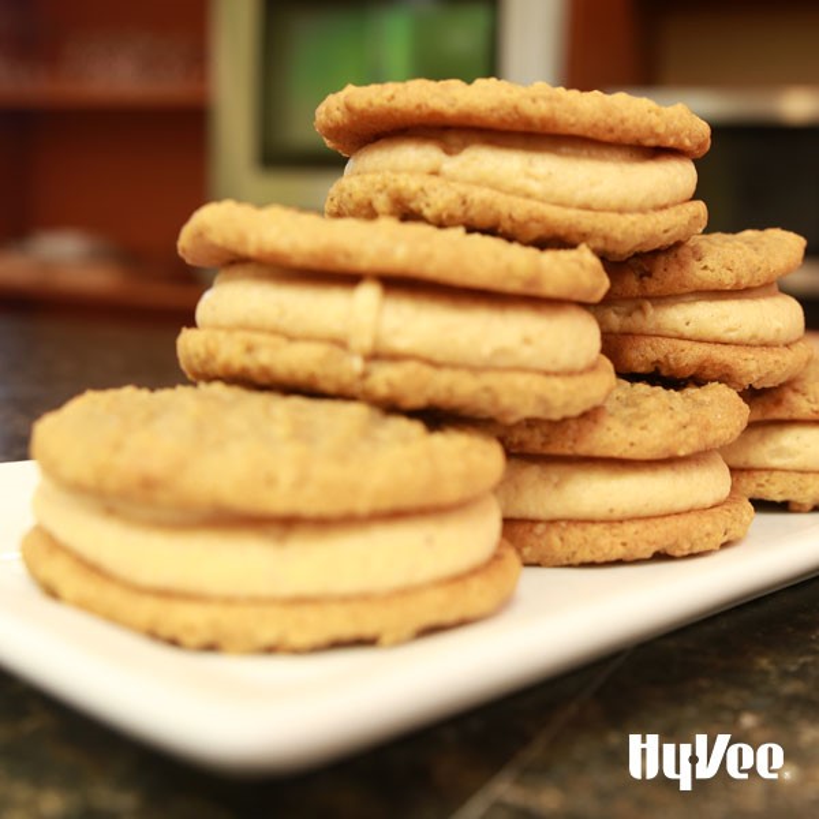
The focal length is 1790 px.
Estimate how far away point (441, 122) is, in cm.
32.4
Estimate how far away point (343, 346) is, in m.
0.293
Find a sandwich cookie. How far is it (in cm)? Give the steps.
Position in the image: (265, 519)
Edges: (36, 498), (515, 556)
Size in pixels = √((515 − 36)² + (556 − 498)²) = 482 px
Actual size ≈ 7.3 cm
Distance from the camera = focal length × actual size / size in pixels = 1790 × 7.3 / 482 = 27.1 cm
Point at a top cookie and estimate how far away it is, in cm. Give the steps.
Position in the image: (257, 453)
Edges: (32, 437), (503, 470)
Size in pixels = √((503 − 32)² + (470 − 437)²) = 472 px
Actual size ≈ 7.1 cm
Distance from the camera = focal length × actual size / size in pixels = 1790 × 7.1 / 472 = 26.9 cm
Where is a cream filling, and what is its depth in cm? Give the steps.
Position in the image: (272, 550)
Edges: (38, 522), (489, 554)
Size in pixels = √((489 − 38)² + (554 − 522)²) = 452 px
Actual size ≈ 6.8 cm
Distance from the camera = focal length × actual size / size in pixels = 1790 × 6.8 / 452 = 26.9 cm
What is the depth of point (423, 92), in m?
0.325
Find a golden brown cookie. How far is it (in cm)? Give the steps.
Position in the image: (273, 614)
Edges: (32, 573), (494, 610)
Size in pixels = √((494 − 32)² + (610 − 573)²) = 463 px
Actual size ≈ 7.0 cm
Distance from the camera = focal length × actual size / size in pixels = 1790 × 7.0 / 463 = 27.1 cm
